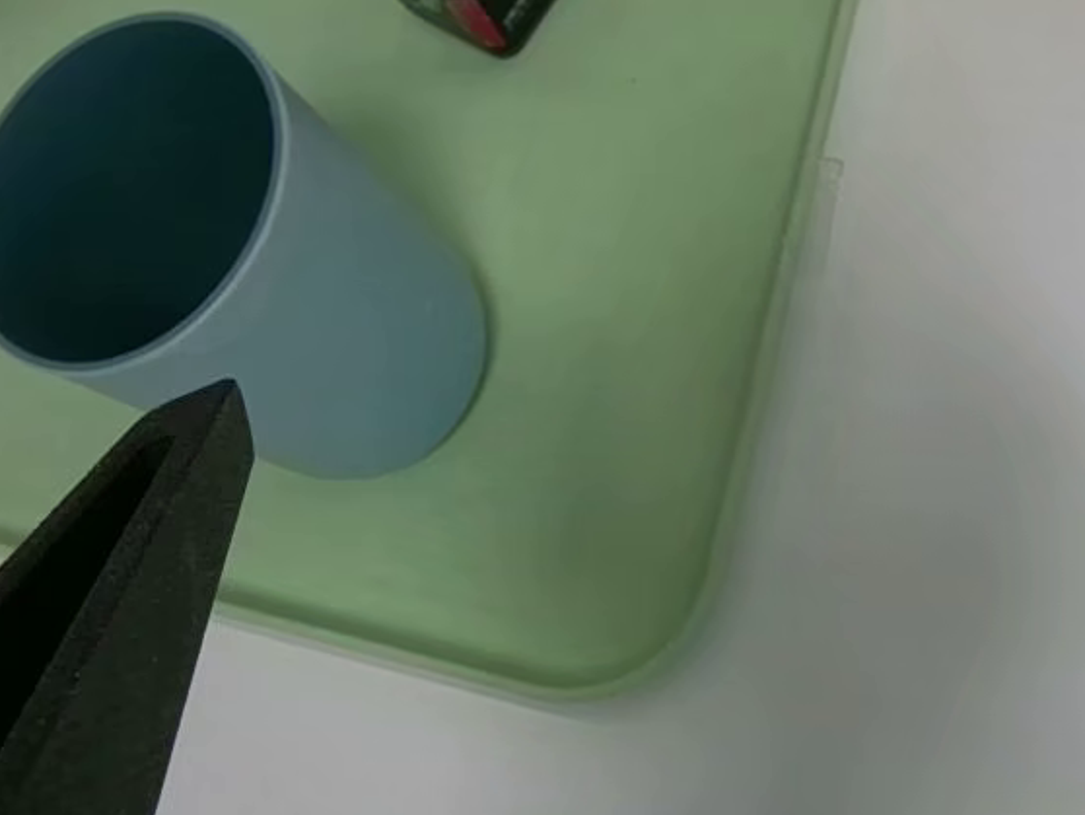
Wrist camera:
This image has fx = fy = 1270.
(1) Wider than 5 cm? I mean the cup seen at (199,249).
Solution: yep
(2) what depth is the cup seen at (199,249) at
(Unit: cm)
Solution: Looks like 29.0 cm.
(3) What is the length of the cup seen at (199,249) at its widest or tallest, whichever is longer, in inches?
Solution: Probably 4.4 in.
